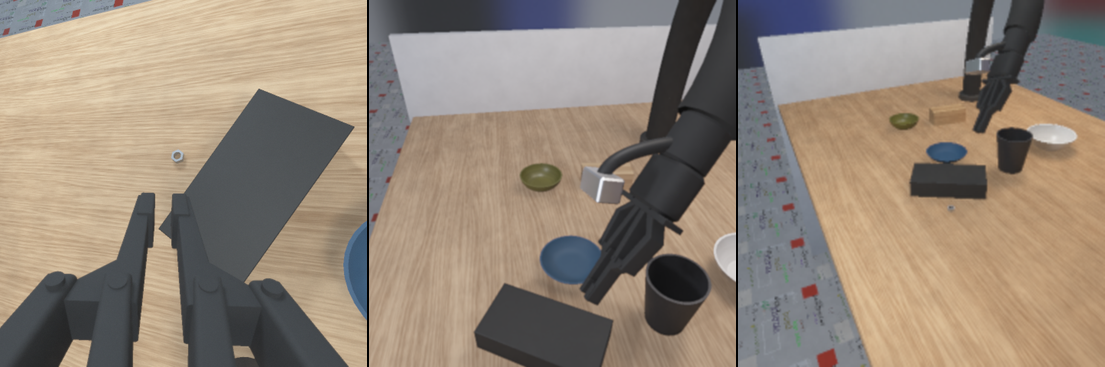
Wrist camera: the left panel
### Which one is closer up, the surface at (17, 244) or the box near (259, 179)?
The box near (259, 179).

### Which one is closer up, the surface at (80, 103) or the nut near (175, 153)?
The nut near (175, 153).

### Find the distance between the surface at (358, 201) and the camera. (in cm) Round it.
22 cm.

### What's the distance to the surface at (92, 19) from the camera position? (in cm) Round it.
35 cm.

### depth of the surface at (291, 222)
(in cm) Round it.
22 cm.

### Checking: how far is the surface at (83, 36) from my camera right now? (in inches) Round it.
14 in.

